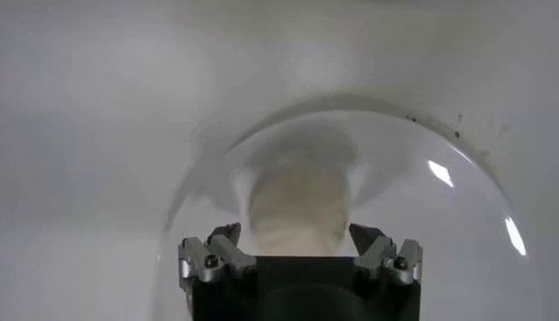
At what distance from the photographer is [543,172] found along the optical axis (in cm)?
27.1

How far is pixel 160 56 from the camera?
0.26 m

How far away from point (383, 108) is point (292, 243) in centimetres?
14.9

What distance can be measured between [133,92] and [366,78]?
0.21 m

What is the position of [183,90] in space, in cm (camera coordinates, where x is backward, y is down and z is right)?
(-25.8, -6.5, -8.9)

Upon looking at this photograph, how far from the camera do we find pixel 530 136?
27.3 cm

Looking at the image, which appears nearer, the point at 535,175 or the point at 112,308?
the point at 112,308

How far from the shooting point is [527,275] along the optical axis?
25.8 centimetres

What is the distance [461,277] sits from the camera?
256mm

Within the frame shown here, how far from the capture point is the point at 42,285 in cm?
24.0

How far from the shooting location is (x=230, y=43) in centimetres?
26.3

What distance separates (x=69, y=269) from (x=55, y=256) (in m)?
0.02

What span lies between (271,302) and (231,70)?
0.20 metres

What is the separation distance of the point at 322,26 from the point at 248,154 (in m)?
0.14

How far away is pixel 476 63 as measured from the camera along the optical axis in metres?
0.28

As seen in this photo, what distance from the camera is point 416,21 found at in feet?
0.90

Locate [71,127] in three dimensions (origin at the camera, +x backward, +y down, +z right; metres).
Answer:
(-0.250, -0.030, -0.187)

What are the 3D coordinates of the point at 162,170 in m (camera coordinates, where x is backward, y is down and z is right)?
(-0.252, 0.008, -0.107)

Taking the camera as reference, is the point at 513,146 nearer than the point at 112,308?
No
